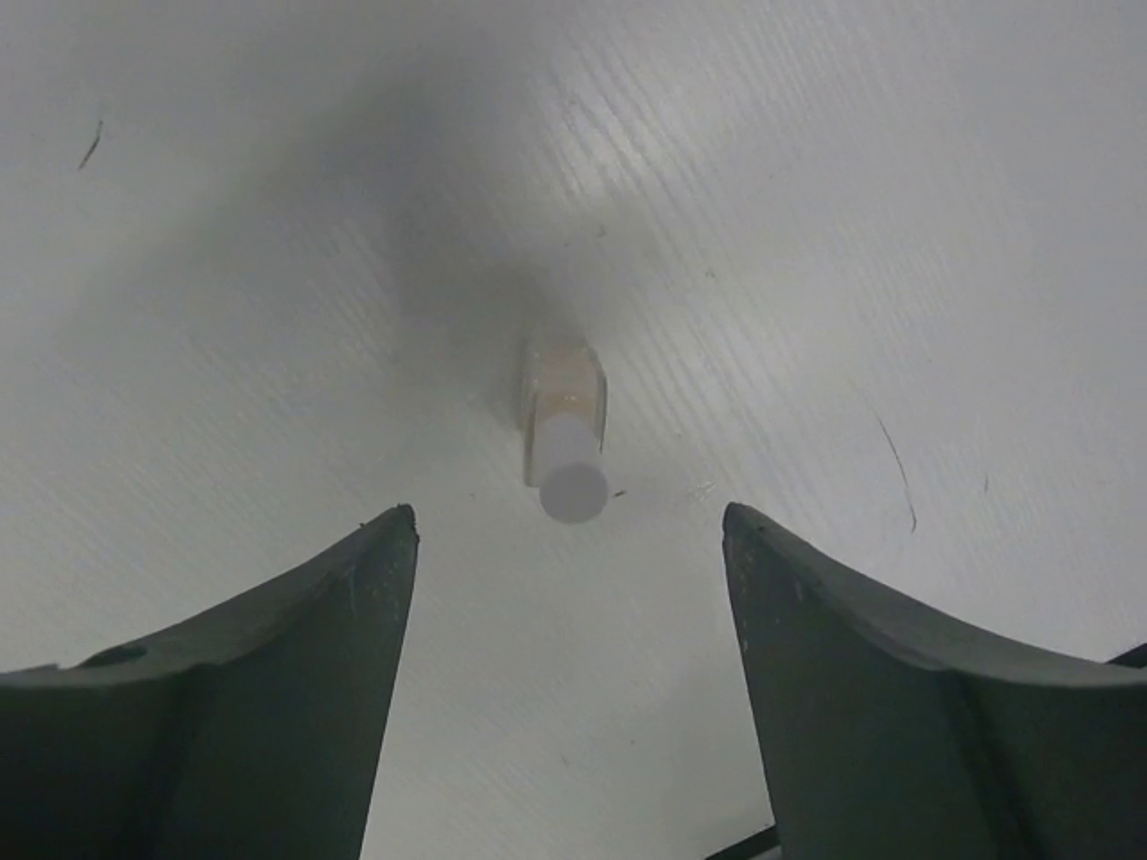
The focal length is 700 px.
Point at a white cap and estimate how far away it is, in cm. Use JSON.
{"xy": [567, 448], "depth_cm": 16.1}
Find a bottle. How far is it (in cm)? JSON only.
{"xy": [563, 386], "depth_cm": 18.7}
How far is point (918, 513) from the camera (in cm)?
24.8
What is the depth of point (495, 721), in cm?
26.8
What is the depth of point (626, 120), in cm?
18.6
